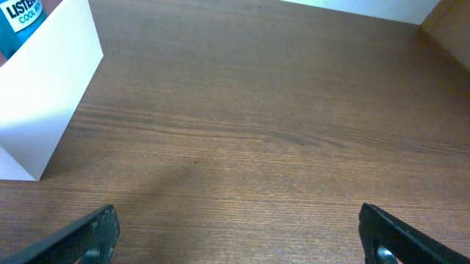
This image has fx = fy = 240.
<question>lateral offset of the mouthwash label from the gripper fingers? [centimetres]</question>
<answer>Left 18.9 centimetres</answer>
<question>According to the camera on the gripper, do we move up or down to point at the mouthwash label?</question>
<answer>Up</answer>
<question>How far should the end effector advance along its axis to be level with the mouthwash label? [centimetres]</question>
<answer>Roughly 15.7 centimetres</answer>
